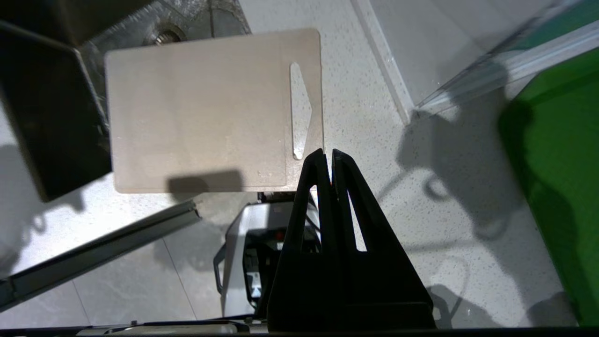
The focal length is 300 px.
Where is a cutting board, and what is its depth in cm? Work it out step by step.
Location: (200, 91)
Edges: (211, 39), (222, 191)
Apparent size = sqrt((222 - 211)**2 + (191 - 39)**2) = 152 px
Real size ~ 25.2 cm
Distance from the camera = focal length * real size / apparent size = 300 * 25.2 / 152 = 49.7 cm
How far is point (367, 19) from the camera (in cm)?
40.2
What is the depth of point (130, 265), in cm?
167.1
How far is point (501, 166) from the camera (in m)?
0.430
